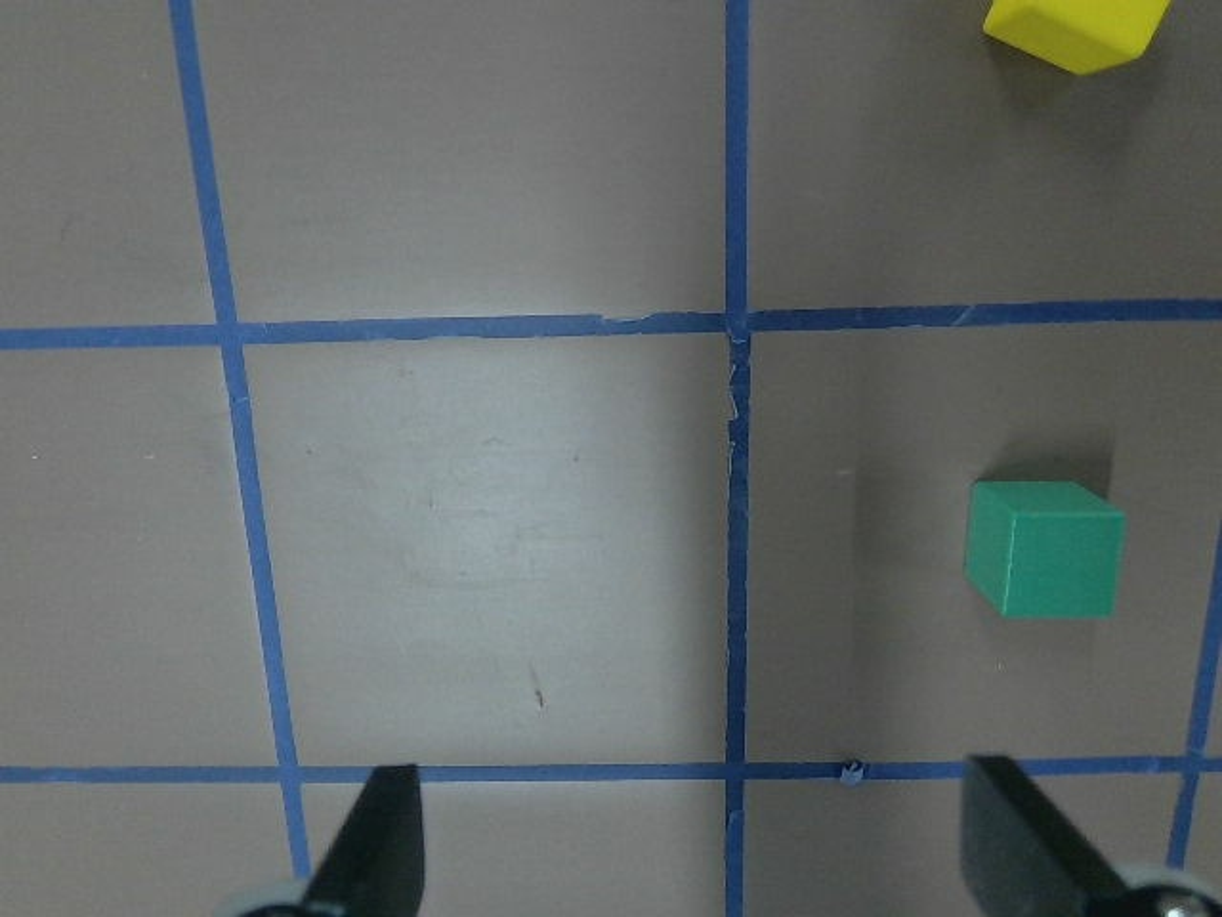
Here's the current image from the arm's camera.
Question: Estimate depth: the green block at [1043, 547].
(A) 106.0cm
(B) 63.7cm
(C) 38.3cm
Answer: (C)

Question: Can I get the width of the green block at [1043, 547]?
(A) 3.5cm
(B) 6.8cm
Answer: (B)

